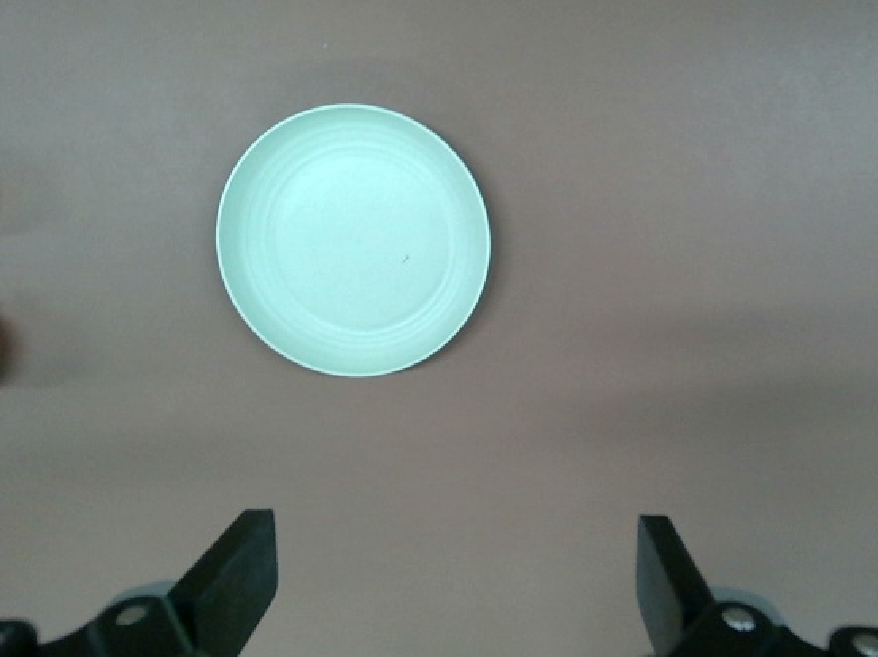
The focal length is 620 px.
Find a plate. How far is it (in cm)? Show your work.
Position in the image: (356, 240)
Opposite edges: (216, 240), (489, 240)
Size in the image = 489 - 216 = 273 px
Actual size ≈ 22.7 cm
Depth = focal length · actual size / size in the image = 620 · 22.7 / 273 = 51.6 cm
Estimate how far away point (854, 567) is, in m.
0.59
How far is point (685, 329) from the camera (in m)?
0.56
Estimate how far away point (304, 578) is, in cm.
58.4
